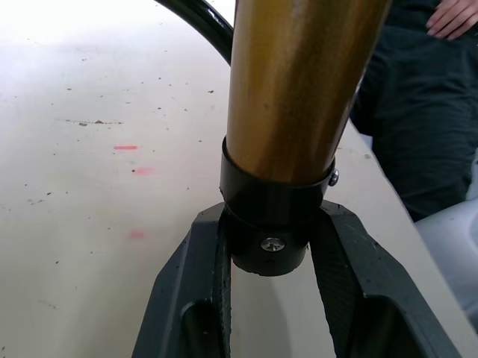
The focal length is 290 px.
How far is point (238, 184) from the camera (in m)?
0.074
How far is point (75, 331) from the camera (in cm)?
9.2
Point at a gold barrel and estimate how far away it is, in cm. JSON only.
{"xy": [319, 57], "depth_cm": 5.4}
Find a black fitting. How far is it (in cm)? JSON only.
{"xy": [264, 210], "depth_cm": 7.5}
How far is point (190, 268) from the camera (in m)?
0.065
